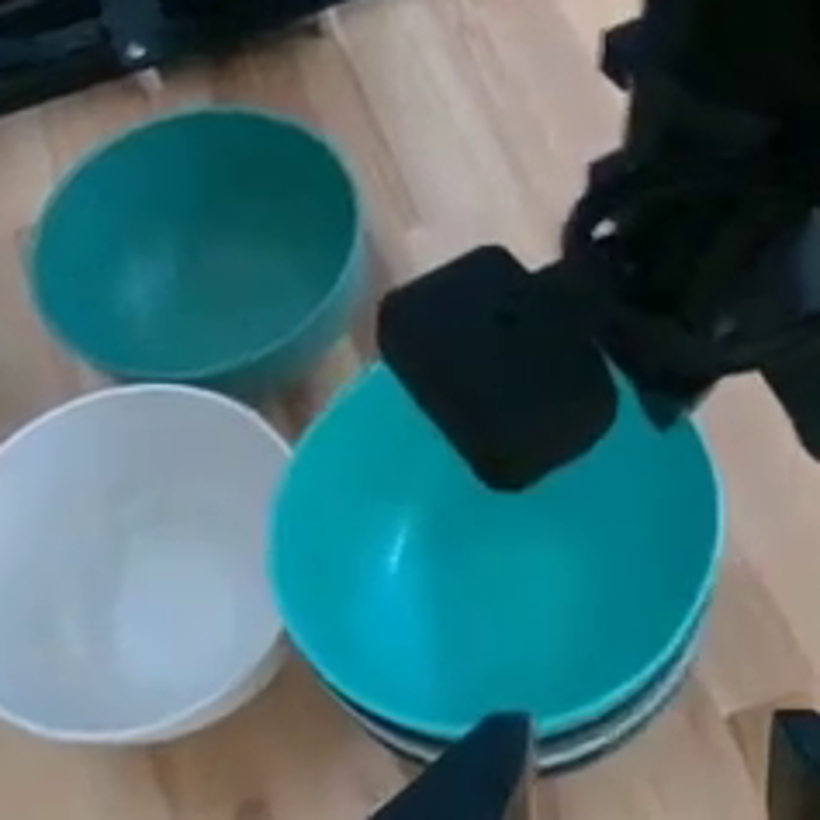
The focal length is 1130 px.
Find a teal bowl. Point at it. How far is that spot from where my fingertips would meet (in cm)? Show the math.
Where the fingertips would meet: pixel (664, 761), depth ≈ 10.9 cm
Teal bowl: pixel (479, 600), depth ≈ 40.9 cm
Forward = object depth - fingertip depth = 40.9 - 10.9 = 30.0 cm
Right of the fingertips ≈ -3.8 cm
Down from the fingertips ≈ -0.7 cm
Total distance = √(forward² + right² + down²) = √(30.0² + (-3.8)² + (-0.7)²) = 30.2 cm
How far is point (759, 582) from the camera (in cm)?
50.1
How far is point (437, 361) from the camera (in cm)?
28.6
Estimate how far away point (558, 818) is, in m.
0.47
